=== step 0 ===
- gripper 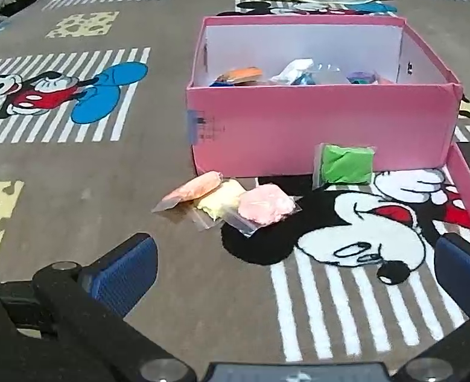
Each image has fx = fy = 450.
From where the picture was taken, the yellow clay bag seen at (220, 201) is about 44.7 centimeters away.
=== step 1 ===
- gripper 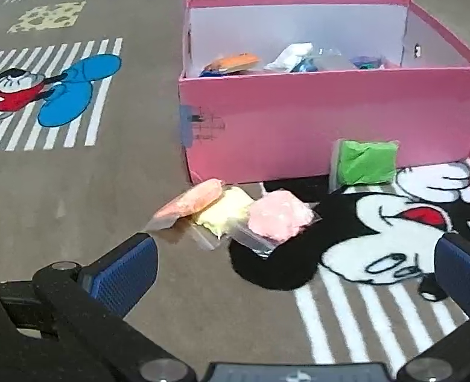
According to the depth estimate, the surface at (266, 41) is 53.1 centimeters from the camera.
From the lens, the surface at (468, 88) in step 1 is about 36.4 centimeters away.
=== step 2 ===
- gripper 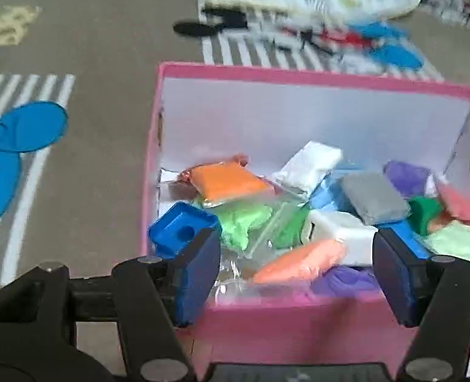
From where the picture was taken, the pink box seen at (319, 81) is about 34.6 centimeters away.
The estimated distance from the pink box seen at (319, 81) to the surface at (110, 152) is 20.4 centimeters.
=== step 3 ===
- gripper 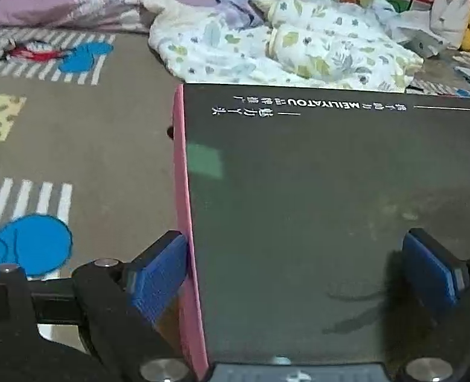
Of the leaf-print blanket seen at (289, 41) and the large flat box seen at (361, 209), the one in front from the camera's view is the large flat box.
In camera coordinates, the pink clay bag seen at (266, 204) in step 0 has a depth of 43.3 centimeters.
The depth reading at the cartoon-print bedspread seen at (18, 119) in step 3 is 58.4 centimeters.
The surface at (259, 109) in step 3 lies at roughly 22.1 centimeters from the camera.
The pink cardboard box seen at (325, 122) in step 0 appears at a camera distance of 44.1 centimeters.
